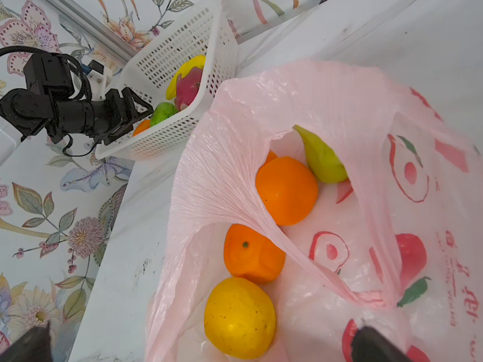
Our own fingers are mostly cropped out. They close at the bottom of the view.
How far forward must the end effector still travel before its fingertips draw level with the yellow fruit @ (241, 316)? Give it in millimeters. About 168 millimeters, forward only.
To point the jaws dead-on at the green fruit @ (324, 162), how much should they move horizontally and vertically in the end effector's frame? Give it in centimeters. To line the gripper up with the green fruit @ (324, 162) in its own frame, it should move 13 centimeters right and 5 centimeters down.
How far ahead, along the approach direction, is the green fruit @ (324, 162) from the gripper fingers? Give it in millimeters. Approx. 245 millimeters.
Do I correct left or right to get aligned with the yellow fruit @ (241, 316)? Right, no doubt.
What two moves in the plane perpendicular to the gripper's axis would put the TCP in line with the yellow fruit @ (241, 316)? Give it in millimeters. It's 43 millimeters right and 187 millimeters down in the gripper's frame.
